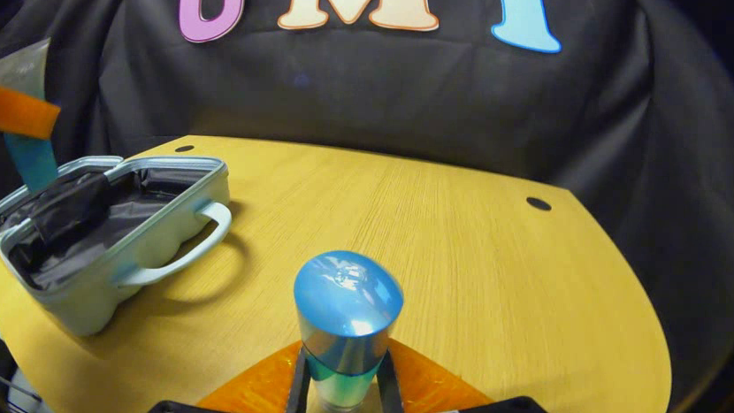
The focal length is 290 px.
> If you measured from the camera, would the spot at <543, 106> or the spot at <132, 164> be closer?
spot at <132, 164>
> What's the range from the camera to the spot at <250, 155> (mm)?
622
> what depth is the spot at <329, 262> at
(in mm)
93
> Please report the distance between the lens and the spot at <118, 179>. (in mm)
346
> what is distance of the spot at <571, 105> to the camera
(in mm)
505
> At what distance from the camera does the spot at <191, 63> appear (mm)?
612
